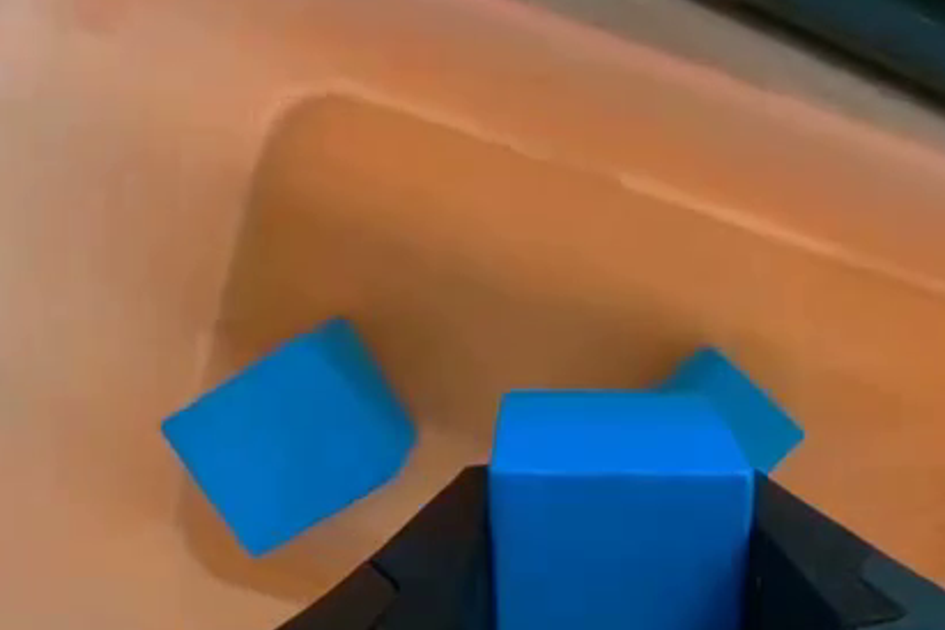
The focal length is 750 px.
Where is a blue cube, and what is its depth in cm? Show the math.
Pixel: (617, 541)
Endpoints: (493, 546), (748, 546)
Apparent span = 748 - 493 = 255 px
Physical span ≈ 2.9 cm
Distance = focal length * physical span / apparent span = 750 * 2.9 / 255 = 8.5 cm
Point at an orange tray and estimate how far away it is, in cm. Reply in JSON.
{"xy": [95, 297], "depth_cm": 15.8}
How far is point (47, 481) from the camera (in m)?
0.166
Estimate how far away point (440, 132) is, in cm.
15.0
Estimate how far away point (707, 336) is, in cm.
15.7
